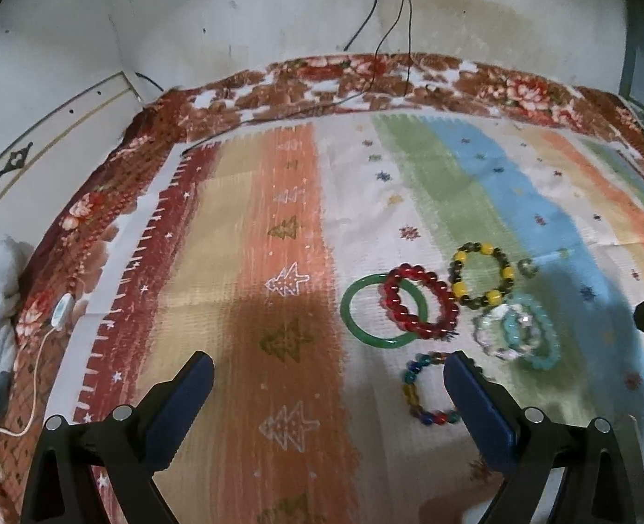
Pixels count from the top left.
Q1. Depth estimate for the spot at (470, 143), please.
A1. approximately 44.1 cm

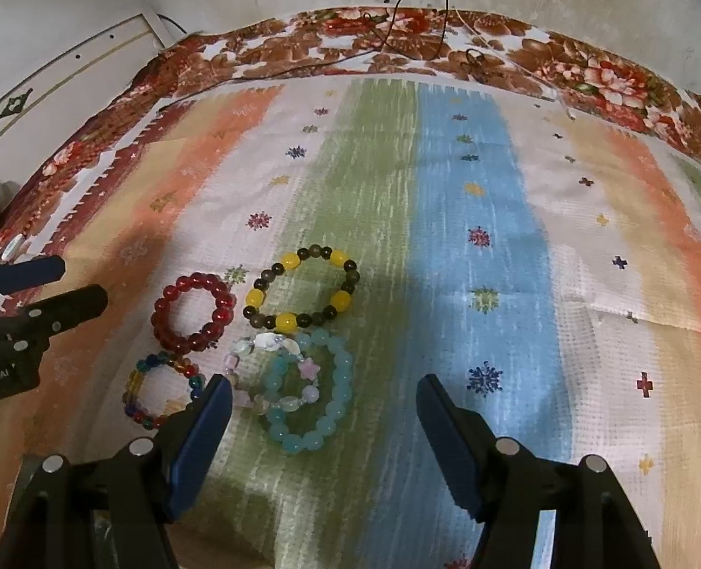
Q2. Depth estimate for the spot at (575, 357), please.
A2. approximately 18.6 cm

